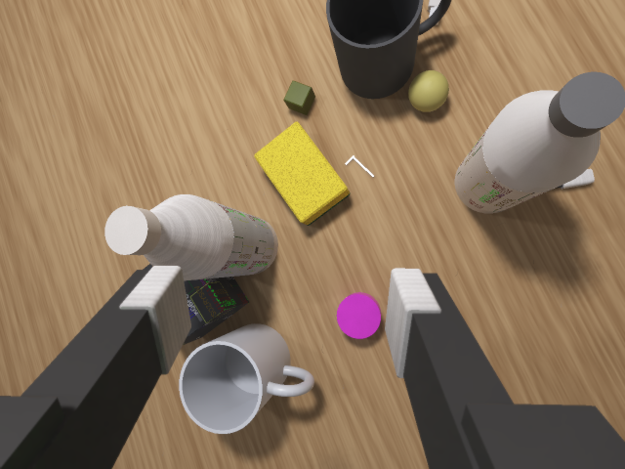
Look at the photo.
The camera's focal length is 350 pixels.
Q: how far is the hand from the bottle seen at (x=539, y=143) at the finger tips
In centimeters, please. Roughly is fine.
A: Around 19cm.
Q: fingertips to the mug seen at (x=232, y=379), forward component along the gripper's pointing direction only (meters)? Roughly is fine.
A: Around 0.19m.
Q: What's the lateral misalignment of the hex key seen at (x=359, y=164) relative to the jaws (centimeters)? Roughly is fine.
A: Right: 6cm.
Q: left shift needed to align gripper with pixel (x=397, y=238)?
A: No.
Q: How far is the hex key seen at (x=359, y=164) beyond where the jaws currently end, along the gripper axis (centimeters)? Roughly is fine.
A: Around 29cm.
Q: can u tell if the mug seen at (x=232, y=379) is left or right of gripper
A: Left.
